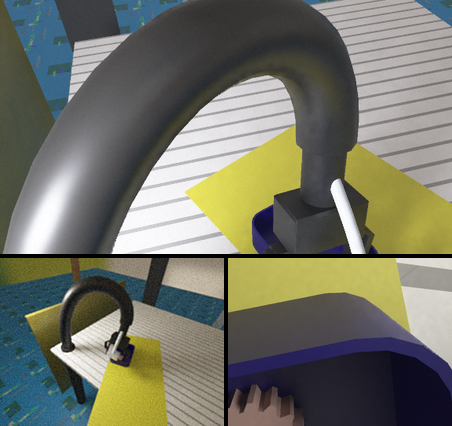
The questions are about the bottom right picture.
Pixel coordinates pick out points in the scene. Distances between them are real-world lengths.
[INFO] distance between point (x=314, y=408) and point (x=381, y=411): 28 mm
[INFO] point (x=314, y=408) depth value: 109 mm
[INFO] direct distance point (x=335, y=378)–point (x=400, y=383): 24 mm
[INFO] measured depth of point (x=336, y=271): 94 mm
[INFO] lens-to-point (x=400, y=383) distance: 100 mm
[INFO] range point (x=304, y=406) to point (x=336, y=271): 54 mm
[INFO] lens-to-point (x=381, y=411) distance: 115 mm
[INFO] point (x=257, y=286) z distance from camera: 91 mm
